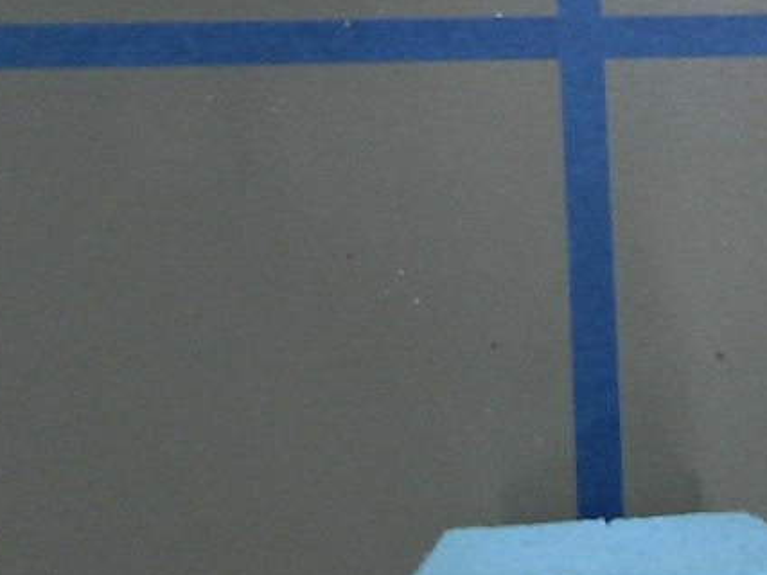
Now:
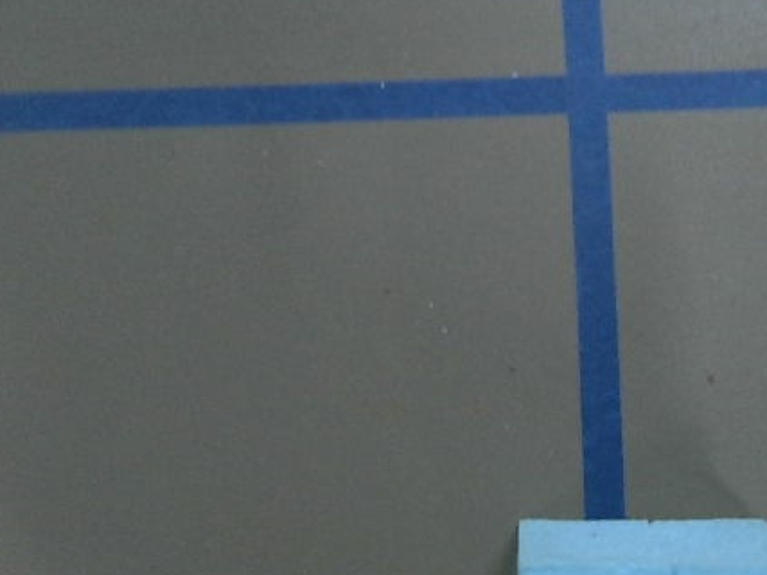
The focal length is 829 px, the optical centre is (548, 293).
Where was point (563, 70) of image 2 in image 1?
[554, 11]
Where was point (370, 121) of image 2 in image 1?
[334, 63]
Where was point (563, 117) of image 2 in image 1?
[554, 63]
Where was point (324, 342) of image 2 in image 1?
[277, 314]
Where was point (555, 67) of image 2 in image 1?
[546, 7]
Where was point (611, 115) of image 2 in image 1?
[608, 62]
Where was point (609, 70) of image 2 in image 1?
[607, 12]
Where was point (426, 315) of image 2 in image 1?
[396, 284]
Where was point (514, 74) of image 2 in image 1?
[499, 13]
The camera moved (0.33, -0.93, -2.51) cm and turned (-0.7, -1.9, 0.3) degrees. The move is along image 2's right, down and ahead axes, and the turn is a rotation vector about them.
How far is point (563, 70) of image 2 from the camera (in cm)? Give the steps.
In image 1: (554, 11)
Lens distortion: small
Without the rotation = (554, 11) rotated by (0.7, 1.9, -0.3) degrees = (580, -1)
Shift in y = -1 − 70 = -71 px
Pixels from centre = -1 − 293 = -294 px
Depth = (focal length × move down − pixels from centre × move ahead) ÷ shift = (829 × (-0.93) − (-294) × (-2.51)) ÷ (-71) = (-770.97 − 737.94) ÷ (-71) = -1508.91 ÷ (-71) = 21.3 cm
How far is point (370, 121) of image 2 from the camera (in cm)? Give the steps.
In image 1: (334, 63)
Lens distortion: small
Without the rotation = (334, 63) rotated by (0.7, 1.9, -0.3) degrees = (361, 55)
Shift in y = 55 − 121 = -66 px
Pixels from centre = 55 − 293 = -238 px
Depth = (focal length × move down − pixels from centre × move ahead) ÷ shift = (829 × (-0.93) − (-238) × (-2.51)) ÷ (-66) = (-770.97 − 597.38) ÷ (-66) = -1368.35 ÷ (-66) = 20.7 cm
